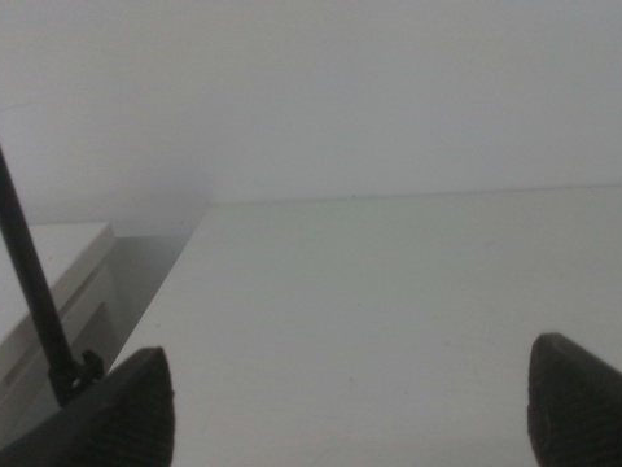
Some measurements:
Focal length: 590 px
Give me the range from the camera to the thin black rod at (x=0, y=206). 0.415 metres.
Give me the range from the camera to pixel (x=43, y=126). 0.647 metres.
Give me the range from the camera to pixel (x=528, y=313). 0.434 metres.
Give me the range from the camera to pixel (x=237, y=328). 0.463 metres.
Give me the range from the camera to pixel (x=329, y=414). 0.367 metres.
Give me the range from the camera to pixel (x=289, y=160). 0.638 metres.
